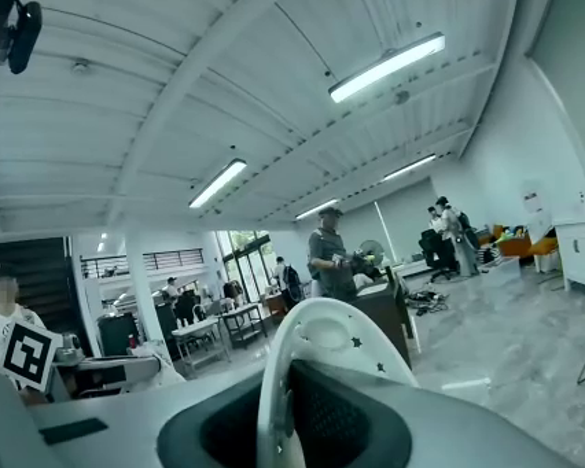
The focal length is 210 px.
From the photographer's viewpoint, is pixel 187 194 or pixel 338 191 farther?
pixel 338 191

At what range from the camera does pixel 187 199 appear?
3.508 meters

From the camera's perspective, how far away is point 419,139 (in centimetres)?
379.1

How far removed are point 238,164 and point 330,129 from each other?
137.6cm

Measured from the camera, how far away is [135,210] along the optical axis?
3.102 m

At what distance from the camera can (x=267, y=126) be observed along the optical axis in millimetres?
2492

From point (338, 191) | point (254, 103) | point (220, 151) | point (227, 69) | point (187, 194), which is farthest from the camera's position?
point (338, 191)

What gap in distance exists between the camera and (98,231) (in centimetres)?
267.5

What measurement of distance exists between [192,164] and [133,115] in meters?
1.106

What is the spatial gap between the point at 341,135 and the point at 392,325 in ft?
8.041

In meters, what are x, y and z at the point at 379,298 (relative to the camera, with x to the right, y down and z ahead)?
(0.758, 0.546, 1.664)

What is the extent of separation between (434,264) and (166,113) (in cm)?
530.2

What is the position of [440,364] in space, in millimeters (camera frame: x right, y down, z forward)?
(1336, 1127, 1414)

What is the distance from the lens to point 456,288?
10.208 ft

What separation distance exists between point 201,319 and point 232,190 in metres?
2.567

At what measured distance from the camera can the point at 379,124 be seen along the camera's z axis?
3076 mm

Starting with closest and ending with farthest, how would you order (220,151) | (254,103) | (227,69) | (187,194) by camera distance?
1. (227,69)
2. (254,103)
3. (220,151)
4. (187,194)

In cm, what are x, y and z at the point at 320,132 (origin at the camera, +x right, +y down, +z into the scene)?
(40.6, -147.2, 288.0)

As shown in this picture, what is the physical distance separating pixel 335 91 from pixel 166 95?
1488 mm

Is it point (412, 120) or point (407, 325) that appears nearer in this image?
point (407, 325)

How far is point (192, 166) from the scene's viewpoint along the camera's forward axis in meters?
2.718

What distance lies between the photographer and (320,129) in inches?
112.18

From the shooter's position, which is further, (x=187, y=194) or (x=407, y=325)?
(x=187, y=194)
